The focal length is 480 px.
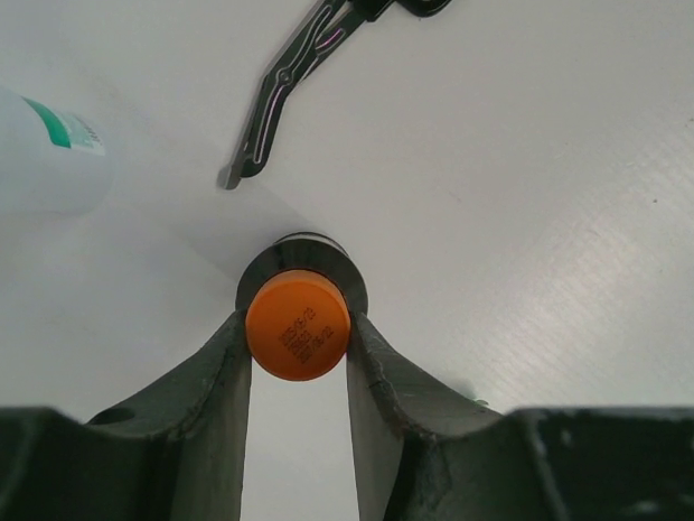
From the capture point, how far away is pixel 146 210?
22.0 cm

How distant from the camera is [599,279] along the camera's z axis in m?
0.229

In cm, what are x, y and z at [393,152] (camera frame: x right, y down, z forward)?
(2.0, -4.8, 22.1)

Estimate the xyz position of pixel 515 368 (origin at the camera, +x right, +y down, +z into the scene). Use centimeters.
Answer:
(7.8, 5.0, 23.2)

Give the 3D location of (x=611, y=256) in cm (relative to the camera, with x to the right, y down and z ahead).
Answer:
(11.9, -0.2, 22.8)

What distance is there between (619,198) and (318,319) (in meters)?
0.167

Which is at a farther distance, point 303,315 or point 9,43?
point 9,43

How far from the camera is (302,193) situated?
221 mm

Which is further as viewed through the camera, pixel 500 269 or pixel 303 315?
pixel 500 269

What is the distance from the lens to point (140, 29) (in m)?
0.212

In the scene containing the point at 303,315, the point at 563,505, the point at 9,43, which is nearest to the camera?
the point at 563,505

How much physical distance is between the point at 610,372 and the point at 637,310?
0.031 m

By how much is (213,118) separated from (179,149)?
0.070ft

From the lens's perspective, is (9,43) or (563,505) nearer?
(563,505)

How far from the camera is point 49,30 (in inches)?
8.30

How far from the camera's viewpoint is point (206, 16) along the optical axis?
21.2 cm

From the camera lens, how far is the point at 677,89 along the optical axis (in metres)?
0.221

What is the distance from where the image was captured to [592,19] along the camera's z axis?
0.217 meters

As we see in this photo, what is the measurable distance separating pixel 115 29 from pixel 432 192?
0.532 ft

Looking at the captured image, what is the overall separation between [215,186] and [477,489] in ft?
0.637

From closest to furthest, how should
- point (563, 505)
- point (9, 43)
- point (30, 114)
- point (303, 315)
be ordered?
point (563, 505) → point (303, 315) → point (30, 114) → point (9, 43)

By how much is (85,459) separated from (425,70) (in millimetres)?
211

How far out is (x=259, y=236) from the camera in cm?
22.3
